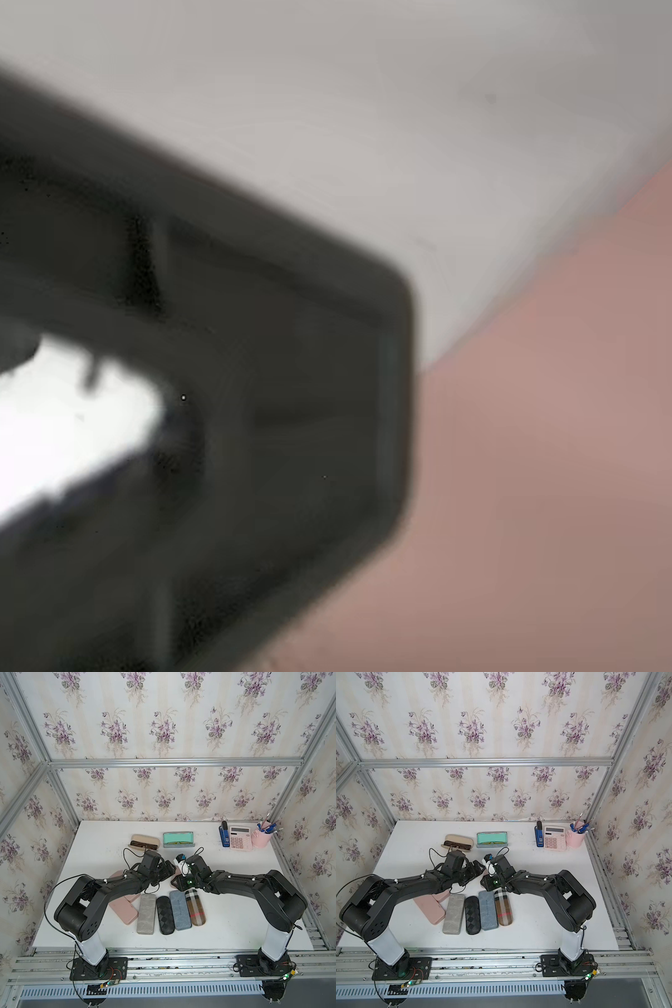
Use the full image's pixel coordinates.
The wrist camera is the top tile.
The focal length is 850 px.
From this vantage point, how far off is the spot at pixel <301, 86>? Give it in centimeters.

About 14.6 centimeters.

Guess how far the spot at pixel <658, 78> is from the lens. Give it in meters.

About 0.136 meters.

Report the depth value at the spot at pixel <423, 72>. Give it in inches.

About 5.6 inches.

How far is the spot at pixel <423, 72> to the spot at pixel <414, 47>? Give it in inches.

About 0.2 inches.

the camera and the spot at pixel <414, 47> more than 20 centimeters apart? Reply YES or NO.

NO.

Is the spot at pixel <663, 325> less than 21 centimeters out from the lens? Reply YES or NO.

YES.

